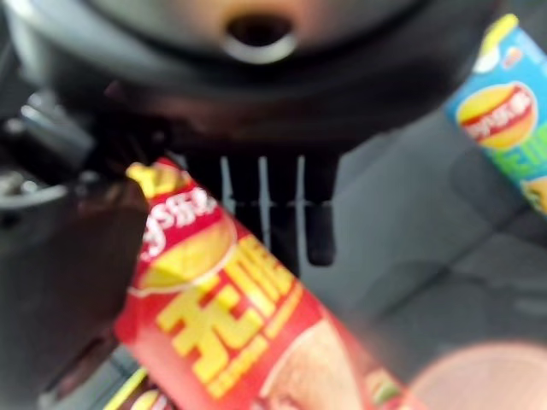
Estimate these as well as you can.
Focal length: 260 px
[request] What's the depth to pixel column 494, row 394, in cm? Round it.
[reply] Around 20 centimetres
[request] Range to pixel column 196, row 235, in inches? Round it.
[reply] Around 4 inches
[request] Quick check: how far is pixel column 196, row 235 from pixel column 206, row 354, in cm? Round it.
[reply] Around 4 centimetres
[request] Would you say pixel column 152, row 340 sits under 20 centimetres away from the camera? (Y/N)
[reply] Y
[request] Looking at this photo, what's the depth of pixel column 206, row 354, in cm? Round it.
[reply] Around 8 centimetres
